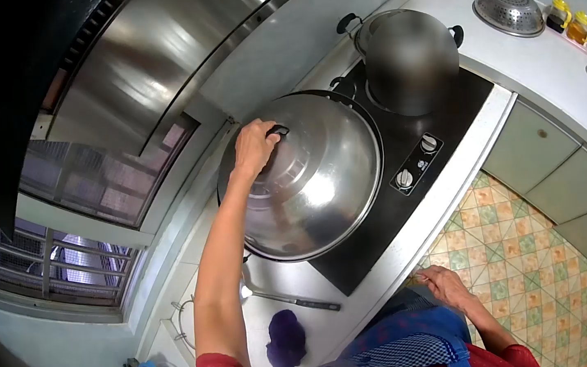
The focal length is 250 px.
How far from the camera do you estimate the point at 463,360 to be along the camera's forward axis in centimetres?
17.0

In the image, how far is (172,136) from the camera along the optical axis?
0.818 metres

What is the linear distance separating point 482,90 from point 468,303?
75.6cm

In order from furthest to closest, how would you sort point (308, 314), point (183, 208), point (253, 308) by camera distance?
1. point (183, 208)
2. point (253, 308)
3. point (308, 314)

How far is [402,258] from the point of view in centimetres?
55.5

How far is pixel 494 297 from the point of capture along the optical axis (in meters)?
0.886

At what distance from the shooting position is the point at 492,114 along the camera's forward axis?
0.539 m

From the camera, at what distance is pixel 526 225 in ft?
2.914

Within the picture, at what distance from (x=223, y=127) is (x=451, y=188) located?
66.4cm

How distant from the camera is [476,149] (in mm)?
535

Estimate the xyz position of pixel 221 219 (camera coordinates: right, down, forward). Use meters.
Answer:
(-0.106, 0.050, 0.353)

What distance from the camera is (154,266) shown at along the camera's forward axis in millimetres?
771

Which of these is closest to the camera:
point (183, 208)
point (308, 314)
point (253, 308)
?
point (308, 314)

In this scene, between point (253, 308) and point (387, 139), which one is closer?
point (253, 308)

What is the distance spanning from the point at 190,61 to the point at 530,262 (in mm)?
1672

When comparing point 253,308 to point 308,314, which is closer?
point 308,314

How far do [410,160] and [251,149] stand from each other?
42.5cm

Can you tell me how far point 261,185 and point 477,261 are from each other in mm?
1184

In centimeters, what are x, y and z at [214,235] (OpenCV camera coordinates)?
(-11.4, 7.0, 34.2)

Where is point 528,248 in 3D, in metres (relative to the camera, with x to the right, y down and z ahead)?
(1.212, 0.329, 0.856)

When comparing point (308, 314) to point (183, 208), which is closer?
point (308, 314)

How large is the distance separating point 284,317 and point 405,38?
2.627ft

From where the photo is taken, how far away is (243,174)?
1.273 feet
